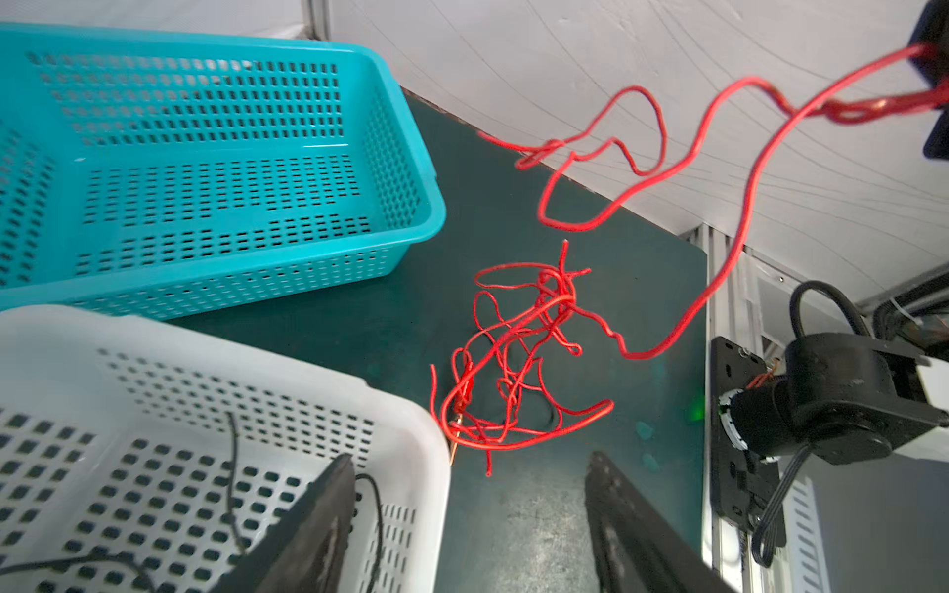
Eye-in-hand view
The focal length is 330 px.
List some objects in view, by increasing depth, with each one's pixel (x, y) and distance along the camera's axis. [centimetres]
1. white plastic basket: [115, 436]; 23.3 cm
2. turquoise plastic basket: [153, 175]; 35.1 cm

